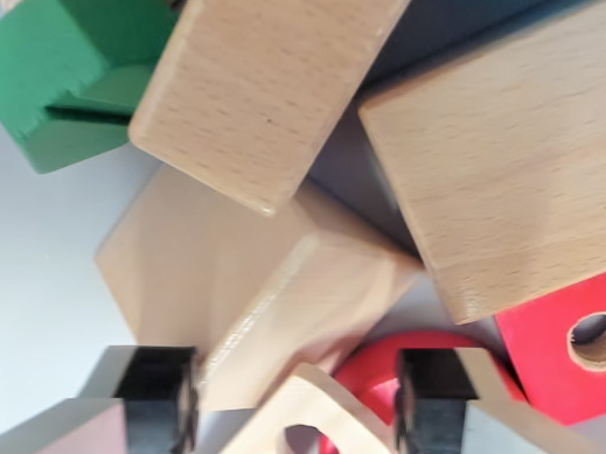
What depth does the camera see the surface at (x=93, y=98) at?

90 mm

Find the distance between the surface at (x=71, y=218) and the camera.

129 mm

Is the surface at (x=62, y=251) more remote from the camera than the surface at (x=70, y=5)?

yes

